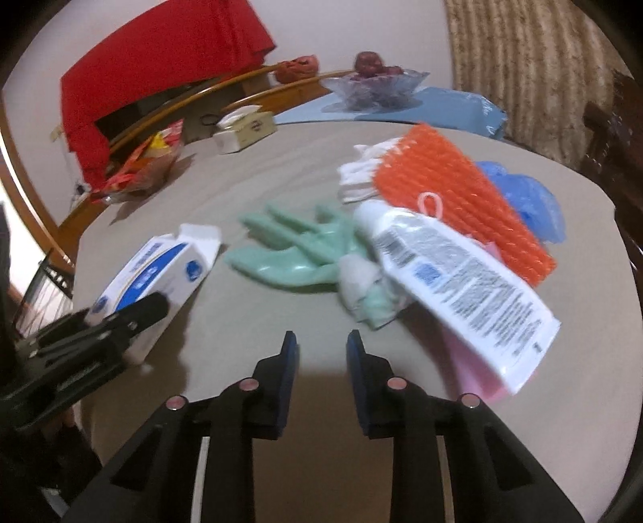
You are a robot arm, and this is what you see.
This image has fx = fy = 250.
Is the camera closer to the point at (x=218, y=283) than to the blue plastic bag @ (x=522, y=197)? No.
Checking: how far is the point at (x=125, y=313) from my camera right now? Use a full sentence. By my estimate, the point at (x=125, y=313) is 10.7 centimetres from the camera.
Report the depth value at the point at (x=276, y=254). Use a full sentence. Looking through the camera, the point at (x=276, y=254) is about 18.1 centimetres away.
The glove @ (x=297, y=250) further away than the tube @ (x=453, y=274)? Yes.
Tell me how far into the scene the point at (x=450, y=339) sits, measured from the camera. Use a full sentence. Along the camera's viewing axis, the point at (x=450, y=339) is 10.7 centimetres out.
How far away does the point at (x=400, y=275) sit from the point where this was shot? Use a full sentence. Looking through the camera, the point at (x=400, y=275) is about 11.9 centimetres away.
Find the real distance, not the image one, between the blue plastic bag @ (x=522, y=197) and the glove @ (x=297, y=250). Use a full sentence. The distance from the blue plastic bag @ (x=522, y=197) to the glove @ (x=297, y=250) is 16.0 centimetres.
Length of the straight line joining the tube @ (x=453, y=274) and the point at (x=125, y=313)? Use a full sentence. The tube @ (x=453, y=274) and the point at (x=125, y=313) sit about 17.8 centimetres from each other.
